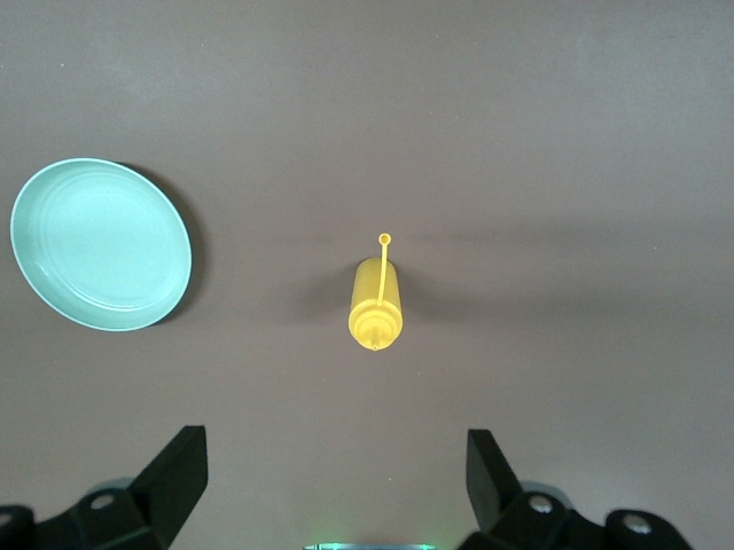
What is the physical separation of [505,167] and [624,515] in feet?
1.407

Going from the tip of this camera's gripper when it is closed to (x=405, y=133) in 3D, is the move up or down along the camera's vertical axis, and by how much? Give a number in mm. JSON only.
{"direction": "up", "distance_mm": 213}

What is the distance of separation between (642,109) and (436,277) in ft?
0.921

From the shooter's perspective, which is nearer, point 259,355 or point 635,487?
point 259,355

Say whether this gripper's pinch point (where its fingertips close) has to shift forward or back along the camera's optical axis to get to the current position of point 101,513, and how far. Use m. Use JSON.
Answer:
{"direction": "back", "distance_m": 0.064}

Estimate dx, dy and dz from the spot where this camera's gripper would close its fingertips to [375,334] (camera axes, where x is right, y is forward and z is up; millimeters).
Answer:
(16, 213, 11)

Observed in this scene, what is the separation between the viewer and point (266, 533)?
64.6 centimetres

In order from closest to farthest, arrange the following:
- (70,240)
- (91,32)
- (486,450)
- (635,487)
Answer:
(486,450) → (91,32) → (70,240) → (635,487)

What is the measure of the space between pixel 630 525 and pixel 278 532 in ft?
2.183

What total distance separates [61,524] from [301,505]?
1.944ft

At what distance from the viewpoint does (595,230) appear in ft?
1.645

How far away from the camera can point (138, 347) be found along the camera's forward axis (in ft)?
1.820

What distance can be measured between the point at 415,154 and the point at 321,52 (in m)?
0.141

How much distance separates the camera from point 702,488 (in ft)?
2.006

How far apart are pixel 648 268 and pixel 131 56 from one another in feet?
2.015

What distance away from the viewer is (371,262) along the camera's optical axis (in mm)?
497

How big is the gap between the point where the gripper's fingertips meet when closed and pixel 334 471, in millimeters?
494

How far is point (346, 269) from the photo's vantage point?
0.520 metres

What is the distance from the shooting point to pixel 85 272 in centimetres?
51.9

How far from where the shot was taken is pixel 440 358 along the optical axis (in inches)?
21.77

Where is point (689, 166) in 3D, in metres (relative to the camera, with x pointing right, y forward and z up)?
(0.349, 0.479, 0.120)

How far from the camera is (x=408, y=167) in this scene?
1.586 feet

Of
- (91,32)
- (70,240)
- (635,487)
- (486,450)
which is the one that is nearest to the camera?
(486,450)

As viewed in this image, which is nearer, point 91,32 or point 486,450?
point 486,450

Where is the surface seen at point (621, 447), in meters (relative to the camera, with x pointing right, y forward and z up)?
(0.338, 0.592, -0.230)

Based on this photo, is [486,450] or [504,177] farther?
[504,177]

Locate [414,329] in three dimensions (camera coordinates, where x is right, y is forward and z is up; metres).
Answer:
(0.055, 0.542, -0.064)
